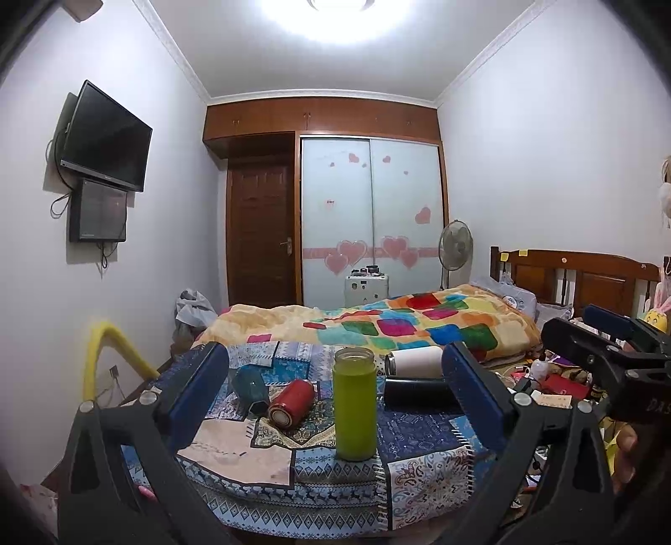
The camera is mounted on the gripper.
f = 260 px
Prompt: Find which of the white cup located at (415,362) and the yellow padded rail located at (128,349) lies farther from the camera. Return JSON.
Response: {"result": "yellow padded rail"}

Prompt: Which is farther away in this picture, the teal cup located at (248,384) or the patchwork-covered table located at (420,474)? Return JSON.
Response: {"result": "teal cup"}

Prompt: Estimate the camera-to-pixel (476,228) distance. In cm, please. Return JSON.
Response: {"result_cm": 201.2}

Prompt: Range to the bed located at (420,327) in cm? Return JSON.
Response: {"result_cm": 107.6}

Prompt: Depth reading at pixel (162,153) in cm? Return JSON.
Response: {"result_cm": 148.0}

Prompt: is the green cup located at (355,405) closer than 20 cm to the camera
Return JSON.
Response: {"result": false}

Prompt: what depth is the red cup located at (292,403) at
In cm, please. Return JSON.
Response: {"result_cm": 41.5}

